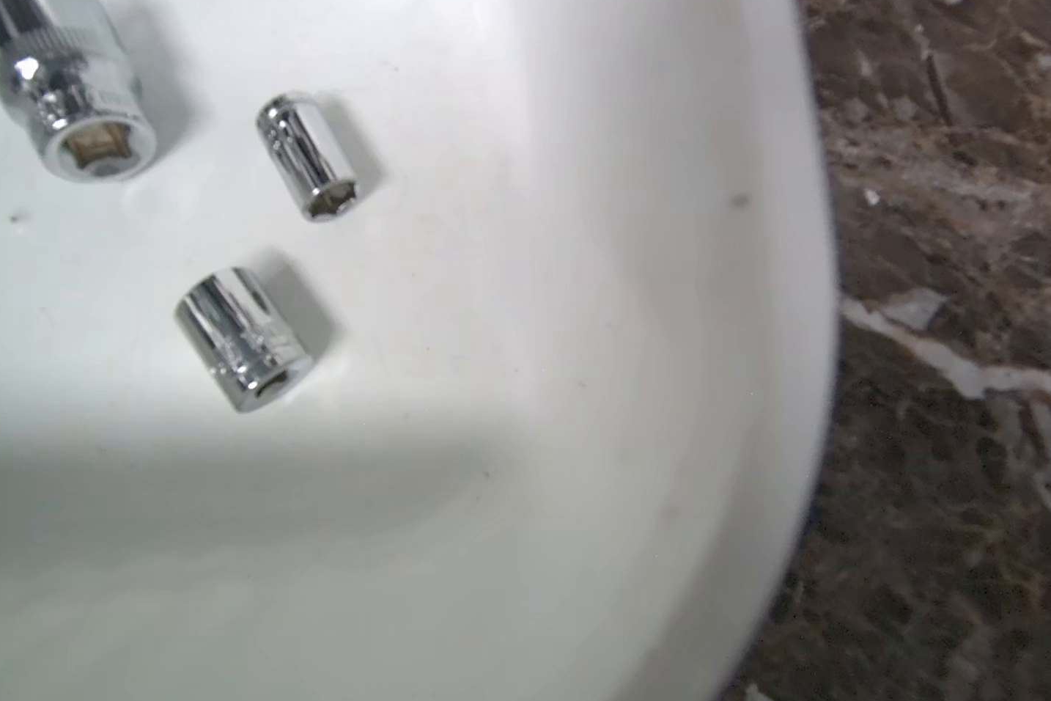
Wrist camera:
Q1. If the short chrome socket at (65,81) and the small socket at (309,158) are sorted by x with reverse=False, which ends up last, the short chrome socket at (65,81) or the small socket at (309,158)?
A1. the small socket

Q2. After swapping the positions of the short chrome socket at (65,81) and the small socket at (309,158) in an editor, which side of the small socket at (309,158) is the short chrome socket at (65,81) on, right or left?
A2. right

